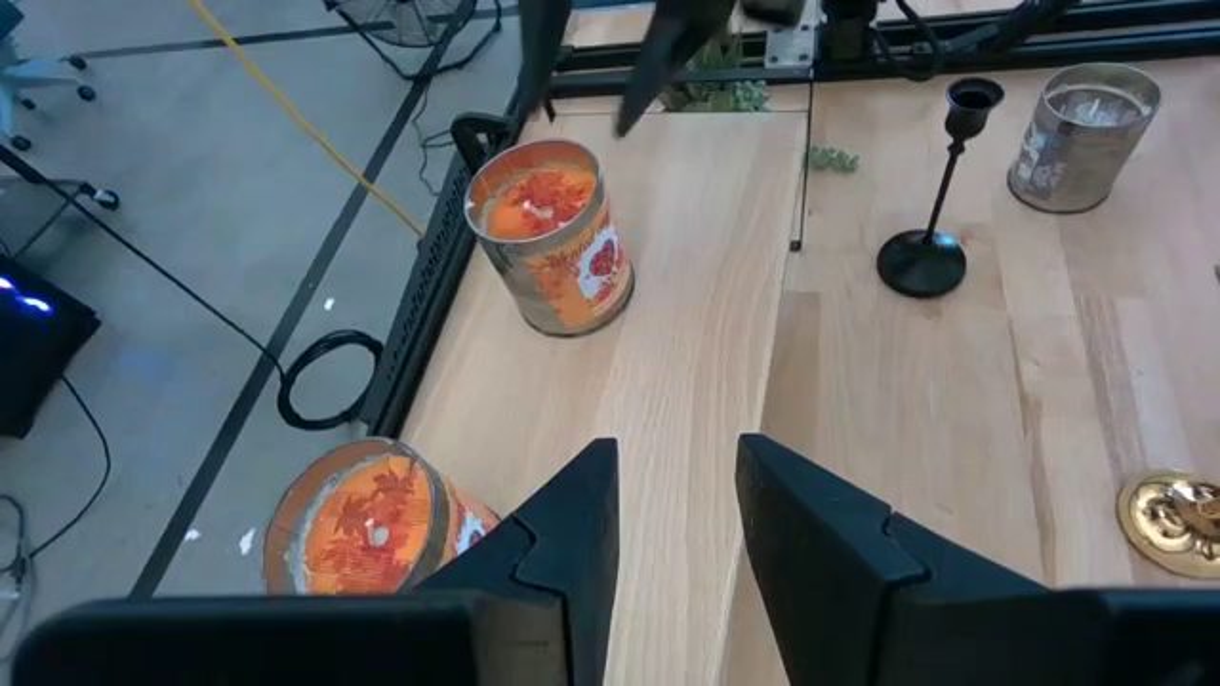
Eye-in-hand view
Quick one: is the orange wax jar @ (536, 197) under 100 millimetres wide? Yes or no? Yes
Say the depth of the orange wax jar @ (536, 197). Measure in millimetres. 330 millimetres
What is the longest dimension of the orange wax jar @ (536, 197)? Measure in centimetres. 11.0 centimetres
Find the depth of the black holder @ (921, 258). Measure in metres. 0.514 metres
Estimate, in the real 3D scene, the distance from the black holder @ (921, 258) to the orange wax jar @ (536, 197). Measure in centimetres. 35.1 centimetres
